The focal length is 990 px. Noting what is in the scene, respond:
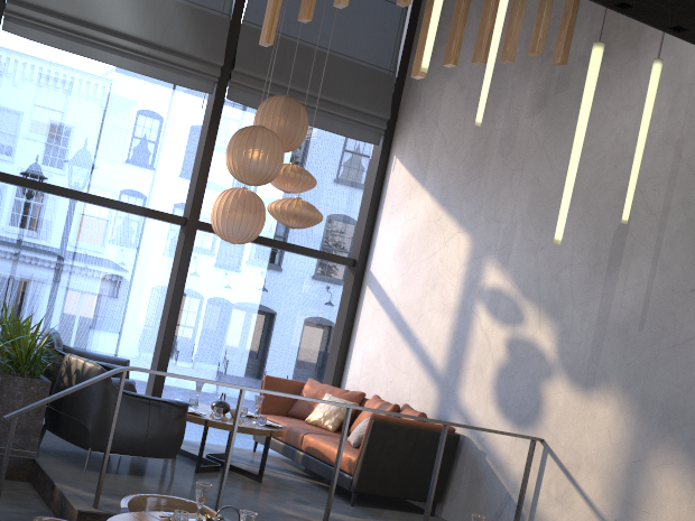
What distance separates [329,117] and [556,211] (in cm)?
297

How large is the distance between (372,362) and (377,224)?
56.2 inches

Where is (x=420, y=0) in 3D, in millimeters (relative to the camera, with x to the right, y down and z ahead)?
(729, -2603, 10195)

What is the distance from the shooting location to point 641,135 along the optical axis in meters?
6.21

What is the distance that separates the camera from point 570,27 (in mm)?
7574

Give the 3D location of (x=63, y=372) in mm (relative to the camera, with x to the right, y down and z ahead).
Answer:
(-2050, 807, 7038)

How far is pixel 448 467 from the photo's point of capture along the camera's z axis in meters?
7.91

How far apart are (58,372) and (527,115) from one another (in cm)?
430

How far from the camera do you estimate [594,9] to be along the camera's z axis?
7.76 metres

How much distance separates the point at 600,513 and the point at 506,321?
1819 millimetres

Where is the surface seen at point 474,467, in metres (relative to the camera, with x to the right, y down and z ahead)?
(0.99, 1.62, 7.76)

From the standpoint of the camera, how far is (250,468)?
8329mm

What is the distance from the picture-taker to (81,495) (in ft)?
19.4

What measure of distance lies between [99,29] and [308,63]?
2.03 meters

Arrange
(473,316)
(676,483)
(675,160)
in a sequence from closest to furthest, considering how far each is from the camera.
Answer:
(676,483) → (675,160) → (473,316)

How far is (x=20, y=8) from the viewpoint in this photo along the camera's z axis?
8.37m

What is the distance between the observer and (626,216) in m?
6.18

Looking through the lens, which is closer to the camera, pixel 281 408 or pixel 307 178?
pixel 307 178

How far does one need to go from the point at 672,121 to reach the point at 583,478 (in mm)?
2452

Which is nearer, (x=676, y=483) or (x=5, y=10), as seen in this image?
(x=676, y=483)

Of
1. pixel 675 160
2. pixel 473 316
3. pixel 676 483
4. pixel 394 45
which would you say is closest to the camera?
pixel 676 483

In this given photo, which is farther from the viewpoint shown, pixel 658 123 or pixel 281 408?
pixel 281 408

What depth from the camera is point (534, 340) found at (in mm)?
7494
